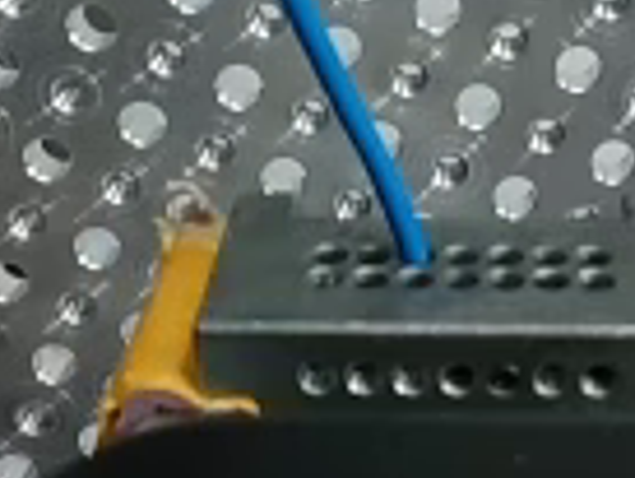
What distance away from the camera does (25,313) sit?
0.938 ft

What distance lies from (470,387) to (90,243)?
174mm

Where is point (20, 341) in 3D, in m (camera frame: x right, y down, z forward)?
(-0.059, 0.020, 0.289)

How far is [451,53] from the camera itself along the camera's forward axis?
25.5 centimetres

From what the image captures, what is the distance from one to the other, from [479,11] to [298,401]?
0.487 feet

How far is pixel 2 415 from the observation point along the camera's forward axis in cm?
29.7

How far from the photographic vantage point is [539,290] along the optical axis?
114mm

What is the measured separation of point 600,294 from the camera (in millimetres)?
112

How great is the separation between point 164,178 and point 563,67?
0.079 m

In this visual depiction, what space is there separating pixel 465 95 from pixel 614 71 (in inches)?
1.10

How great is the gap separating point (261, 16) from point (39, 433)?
103mm

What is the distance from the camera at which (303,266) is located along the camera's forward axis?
0.392 ft

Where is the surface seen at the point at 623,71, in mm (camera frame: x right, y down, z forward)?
(57, -31, 253)

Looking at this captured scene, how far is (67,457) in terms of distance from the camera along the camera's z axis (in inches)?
11.83

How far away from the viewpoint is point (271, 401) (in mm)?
117

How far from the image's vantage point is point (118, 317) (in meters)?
0.284

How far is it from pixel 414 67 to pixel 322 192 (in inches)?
1.21

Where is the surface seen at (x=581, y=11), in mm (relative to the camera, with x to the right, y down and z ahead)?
(48, -42, 249)
